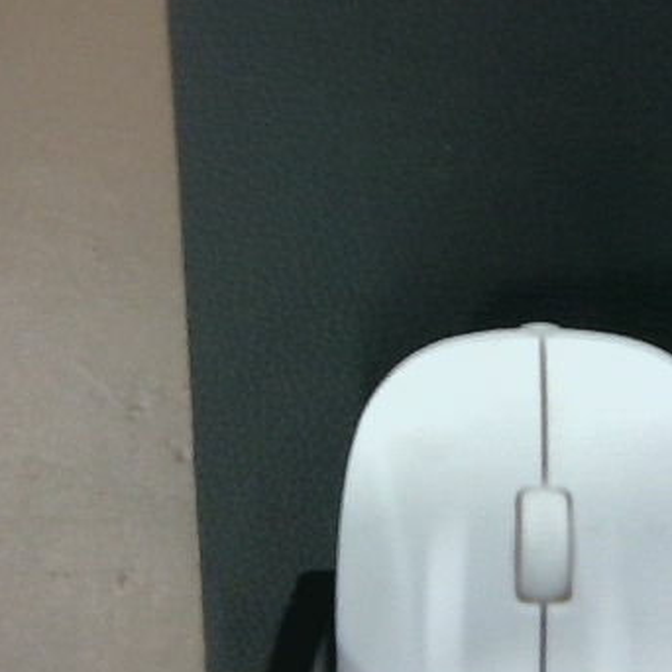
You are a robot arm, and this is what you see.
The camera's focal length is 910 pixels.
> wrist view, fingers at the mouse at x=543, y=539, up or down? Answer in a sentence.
Nudge it up.
